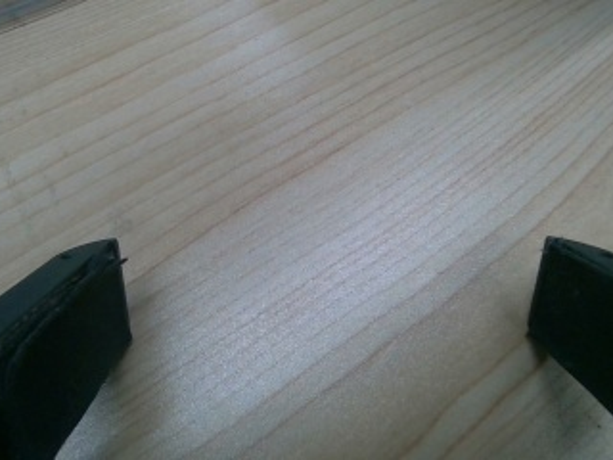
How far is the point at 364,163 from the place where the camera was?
117 mm

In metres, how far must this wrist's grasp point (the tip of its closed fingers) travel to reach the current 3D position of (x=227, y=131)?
0.046

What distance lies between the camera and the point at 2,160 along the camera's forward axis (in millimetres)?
113

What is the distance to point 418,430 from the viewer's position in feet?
0.287

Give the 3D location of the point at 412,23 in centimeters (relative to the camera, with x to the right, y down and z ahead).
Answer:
(3.6, -7.1, 14.4)

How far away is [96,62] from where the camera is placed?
13.1 cm

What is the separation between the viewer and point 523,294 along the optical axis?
0.102 metres

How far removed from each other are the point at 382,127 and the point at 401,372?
6.9cm

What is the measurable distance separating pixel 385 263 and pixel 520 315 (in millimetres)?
33

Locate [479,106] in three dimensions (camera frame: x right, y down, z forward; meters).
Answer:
(0.052, -0.037, 0.128)

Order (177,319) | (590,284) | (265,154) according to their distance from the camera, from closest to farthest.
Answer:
(590,284), (177,319), (265,154)

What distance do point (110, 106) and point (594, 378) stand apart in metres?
0.136

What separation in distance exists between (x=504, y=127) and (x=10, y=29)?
165 millimetres

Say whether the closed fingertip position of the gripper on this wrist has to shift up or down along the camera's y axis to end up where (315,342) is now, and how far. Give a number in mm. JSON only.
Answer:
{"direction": "down", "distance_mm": 18}

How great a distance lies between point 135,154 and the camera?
0.116 m

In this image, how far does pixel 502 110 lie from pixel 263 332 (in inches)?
3.80

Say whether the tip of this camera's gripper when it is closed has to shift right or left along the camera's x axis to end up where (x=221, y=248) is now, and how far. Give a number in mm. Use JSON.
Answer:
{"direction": "left", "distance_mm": 25}

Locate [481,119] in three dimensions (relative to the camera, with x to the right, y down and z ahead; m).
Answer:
(0.052, -0.033, 0.126)

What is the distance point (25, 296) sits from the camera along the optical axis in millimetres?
61

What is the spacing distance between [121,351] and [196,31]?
0.350ft

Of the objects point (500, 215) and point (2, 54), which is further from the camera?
point (2, 54)

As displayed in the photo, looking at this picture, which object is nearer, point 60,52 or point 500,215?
point 500,215

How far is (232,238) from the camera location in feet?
0.347

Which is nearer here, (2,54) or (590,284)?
(590,284)

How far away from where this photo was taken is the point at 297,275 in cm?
10.2

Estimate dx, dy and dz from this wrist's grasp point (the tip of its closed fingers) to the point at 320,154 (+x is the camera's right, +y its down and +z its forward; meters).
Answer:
(0.001, -0.029, 0.004)

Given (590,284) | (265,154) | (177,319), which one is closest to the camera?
(590,284)
